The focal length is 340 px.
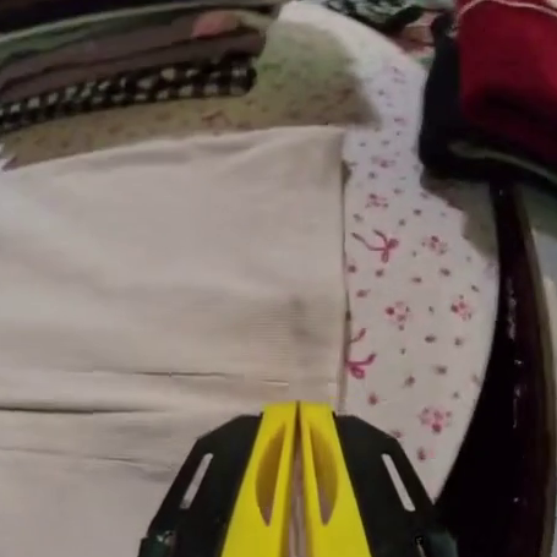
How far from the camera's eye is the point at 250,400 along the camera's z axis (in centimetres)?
25.7

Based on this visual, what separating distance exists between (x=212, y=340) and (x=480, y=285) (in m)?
0.266

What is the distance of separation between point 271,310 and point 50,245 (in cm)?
26.3

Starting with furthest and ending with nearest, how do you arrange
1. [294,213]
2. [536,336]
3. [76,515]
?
[294,213] → [536,336] → [76,515]

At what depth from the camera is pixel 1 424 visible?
0.246m

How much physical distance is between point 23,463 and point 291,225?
33.5cm

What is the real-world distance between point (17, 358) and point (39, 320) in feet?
0.141

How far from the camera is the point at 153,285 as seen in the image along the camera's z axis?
0.316m

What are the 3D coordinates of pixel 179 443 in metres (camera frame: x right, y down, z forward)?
(-0.079, 0.122, 0.239)

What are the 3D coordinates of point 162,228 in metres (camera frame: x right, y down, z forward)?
(-0.117, -0.056, 0.353)

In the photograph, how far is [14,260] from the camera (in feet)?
1.139

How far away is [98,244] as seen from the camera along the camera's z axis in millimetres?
347

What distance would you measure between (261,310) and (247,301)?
0.015 m

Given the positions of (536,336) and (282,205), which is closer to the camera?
(536,336)

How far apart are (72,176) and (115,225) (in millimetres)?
132

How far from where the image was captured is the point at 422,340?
287 millimetres

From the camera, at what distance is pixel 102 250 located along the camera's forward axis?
13.47 inches

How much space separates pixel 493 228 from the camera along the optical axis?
366 mm

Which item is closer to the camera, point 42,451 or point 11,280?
point 42,451

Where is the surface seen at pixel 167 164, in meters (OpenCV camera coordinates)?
(-0.129, -0.141, 0.409)

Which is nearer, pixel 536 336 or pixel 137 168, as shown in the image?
pixel 536 336

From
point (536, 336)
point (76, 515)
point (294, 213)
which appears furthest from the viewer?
point (294, 213)

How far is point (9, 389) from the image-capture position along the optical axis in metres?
0.263
